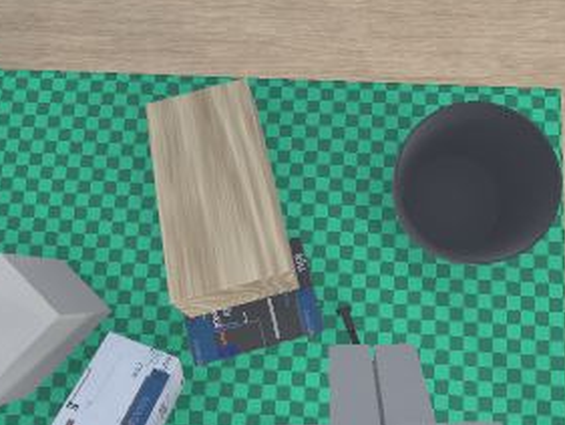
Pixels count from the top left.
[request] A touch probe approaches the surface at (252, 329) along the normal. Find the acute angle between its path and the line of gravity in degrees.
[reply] approximately 0°
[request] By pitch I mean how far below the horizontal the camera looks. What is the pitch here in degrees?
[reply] approximately 80°
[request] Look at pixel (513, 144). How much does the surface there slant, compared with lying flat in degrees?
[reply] approximately 84°
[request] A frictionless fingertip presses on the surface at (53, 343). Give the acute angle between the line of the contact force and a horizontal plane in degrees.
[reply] approximately 0°
